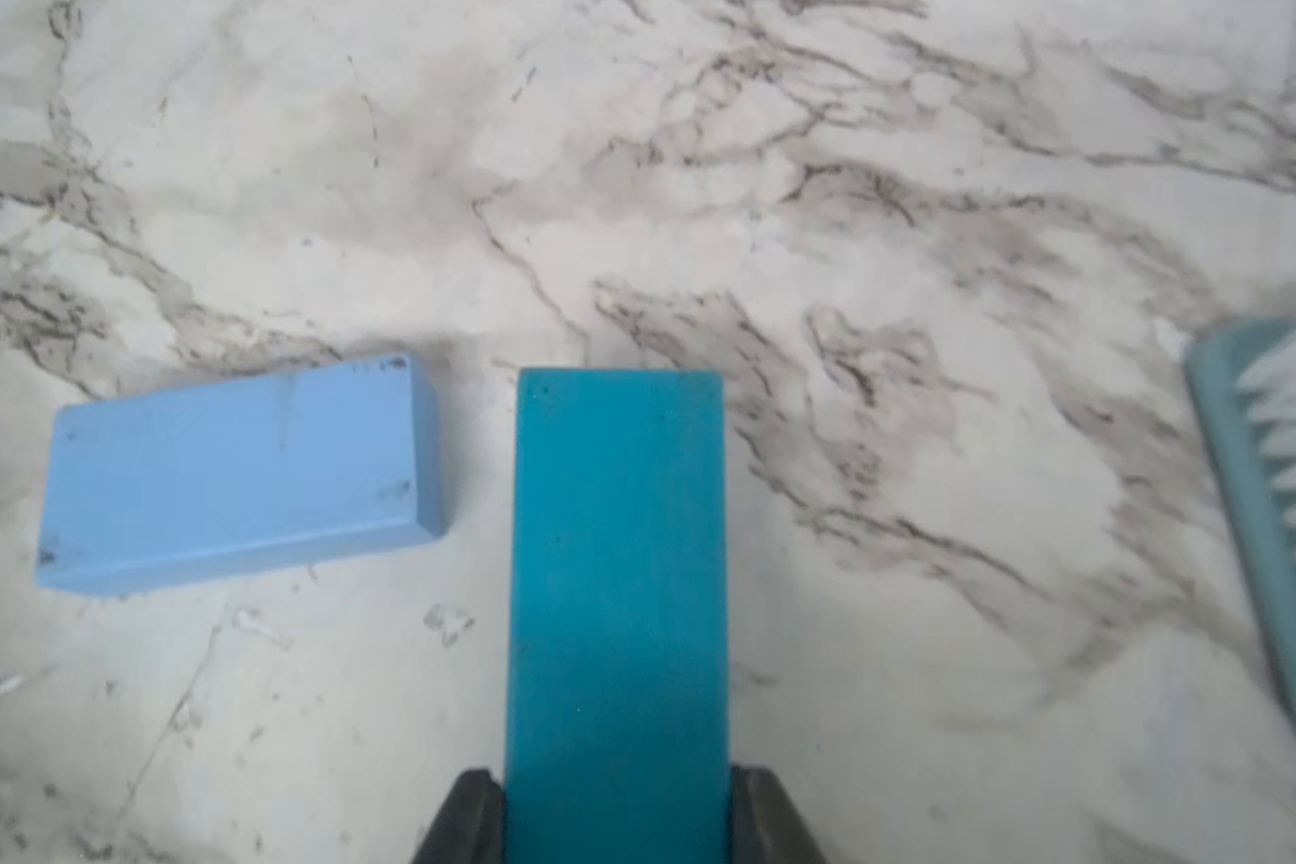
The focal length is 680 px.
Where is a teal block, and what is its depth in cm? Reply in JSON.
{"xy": [618, 671], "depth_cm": 8.4}
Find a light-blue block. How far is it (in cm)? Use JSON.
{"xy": [282, 469], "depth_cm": 10.6}
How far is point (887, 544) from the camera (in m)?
0.114
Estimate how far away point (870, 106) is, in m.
0.143
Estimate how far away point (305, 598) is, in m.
0.114
